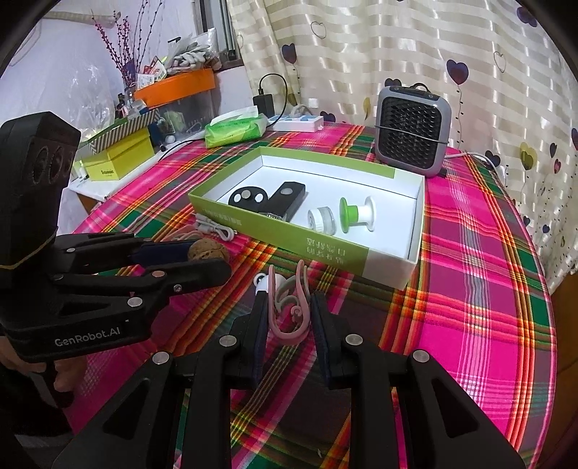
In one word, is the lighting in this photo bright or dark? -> Bright
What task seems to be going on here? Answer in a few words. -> Picking up small objects with grippers
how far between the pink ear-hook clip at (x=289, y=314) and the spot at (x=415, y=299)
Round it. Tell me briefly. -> Just about 11 cm.
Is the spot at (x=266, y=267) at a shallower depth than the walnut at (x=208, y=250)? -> No.
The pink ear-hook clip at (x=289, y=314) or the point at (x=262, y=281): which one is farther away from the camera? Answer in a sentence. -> The point at (x=262, y=281) is the more distant one.
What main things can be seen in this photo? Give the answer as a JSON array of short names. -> ["plaid tablecloth", "open shallow box", "green spool", "green and white soft pack", "grey device with a grille", "pink looped object", "round brown object", "black gripper", "yellow box", "curtain"]
